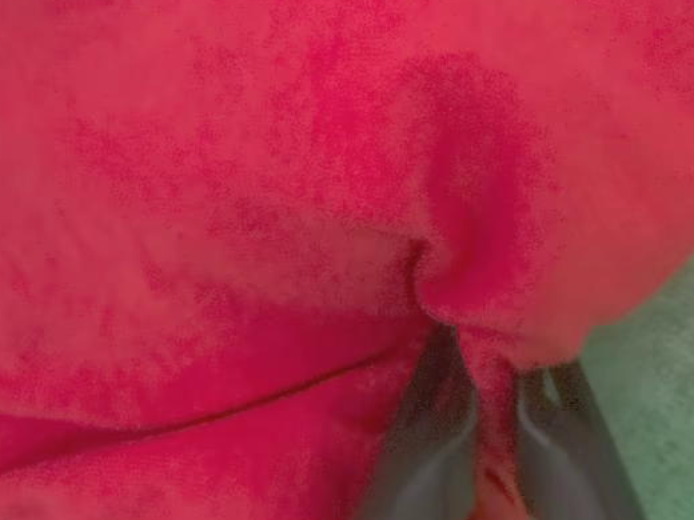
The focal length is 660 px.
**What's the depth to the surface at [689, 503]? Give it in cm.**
about 8.4 cm

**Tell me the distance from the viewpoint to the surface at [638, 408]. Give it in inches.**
about 3.4 in

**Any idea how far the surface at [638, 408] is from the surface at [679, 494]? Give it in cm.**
about 1.3 cm

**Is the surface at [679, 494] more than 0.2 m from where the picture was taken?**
no

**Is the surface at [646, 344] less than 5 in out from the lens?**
yes

